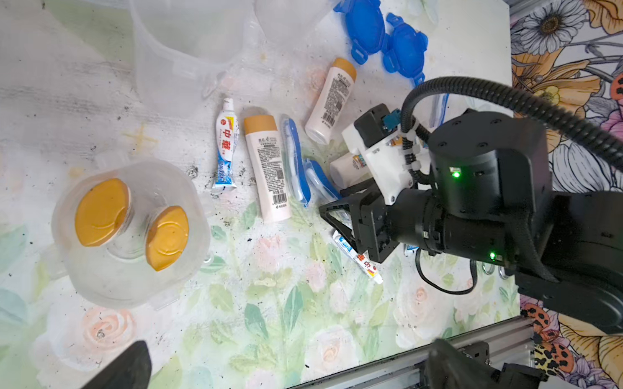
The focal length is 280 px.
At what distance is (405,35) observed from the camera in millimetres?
494

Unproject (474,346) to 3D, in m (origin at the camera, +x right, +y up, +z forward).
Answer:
(0.308, -0.270, 0.552)

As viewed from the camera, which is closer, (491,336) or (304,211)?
(304,211)

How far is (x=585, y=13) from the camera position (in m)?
0.68

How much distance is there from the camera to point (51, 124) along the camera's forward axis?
23.6 cm

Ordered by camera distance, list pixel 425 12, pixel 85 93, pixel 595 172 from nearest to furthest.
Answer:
pixel 85 93, pixel 425 12, pixel 595 172

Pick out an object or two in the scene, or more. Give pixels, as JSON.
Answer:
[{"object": "clear plastic cup", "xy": [108, 285]}]

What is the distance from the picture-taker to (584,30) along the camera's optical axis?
0.67 metres

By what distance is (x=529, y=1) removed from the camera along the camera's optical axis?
74.6 centimetres

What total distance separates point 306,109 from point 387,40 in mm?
208

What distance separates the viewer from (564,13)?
2.318ft

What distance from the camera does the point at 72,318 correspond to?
0.23m

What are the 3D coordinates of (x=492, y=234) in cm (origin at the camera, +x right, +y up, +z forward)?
(14.3, -3.0, 23.4)

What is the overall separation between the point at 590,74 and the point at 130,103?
892mm

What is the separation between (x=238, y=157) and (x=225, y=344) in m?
0.20

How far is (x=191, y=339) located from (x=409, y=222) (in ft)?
0.83

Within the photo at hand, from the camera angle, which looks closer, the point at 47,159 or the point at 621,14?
the point at 47,159

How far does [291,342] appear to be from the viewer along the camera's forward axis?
1.158 ft
